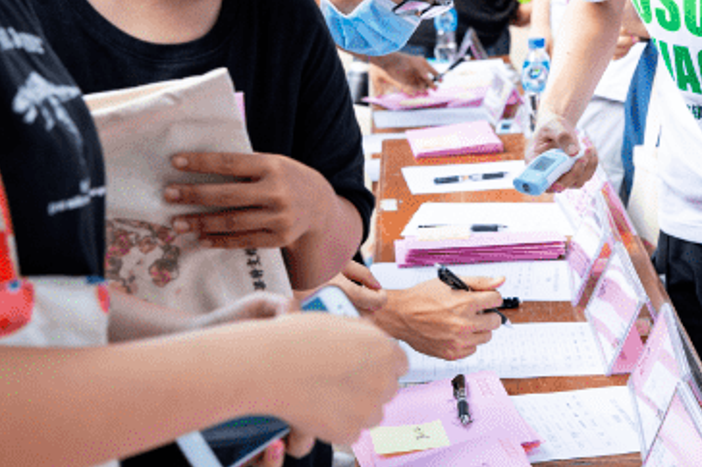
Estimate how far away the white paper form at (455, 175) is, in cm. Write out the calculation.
Edge pixels: (403, 176), (522, 169)
True span ≈ 32.2 cm
Span in pixels = √((522 − 403)² + (176 − 169)²) = 119 px
Focal length ≈ 1090 px
Distance = focal length × true span ÷ span in pixels = 1090 × 32.2 ÷ 119 = 294.9 cm
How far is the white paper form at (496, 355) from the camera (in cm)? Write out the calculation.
Edge pixels: (407, 356), (599, 349)
True span ≈ 33.3 cm
Span in pixels = √((599 − 407)² + (356 − 349)²) = 192 px
Distance = focal length × true span ÷ span in pixels = 1090 × 33.3 ÷ 192 = 189.0 cm
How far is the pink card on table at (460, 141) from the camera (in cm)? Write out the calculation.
Edge pixels: (408, 142), (498, 136)
True span ≈ 26.8 cm
Span in pixels = √((498 − 408)² + (142 − 136)²) = 90 px
Distance = focal length × true span ÷ span in pixels = 1090 × 26.8 ÷ 90 = 324.6 cm
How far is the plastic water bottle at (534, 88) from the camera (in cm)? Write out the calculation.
Edge pixels: (544, 38), (528, 128)
True span ≈ 32.5 cm
Span in pixels = √((544 − 528)² + (128 − 38)²) = 91 px
Distance = focal length × true span ÷ span in pixels = 1090 × 32.5 ÷ 91 = 389.3 cm
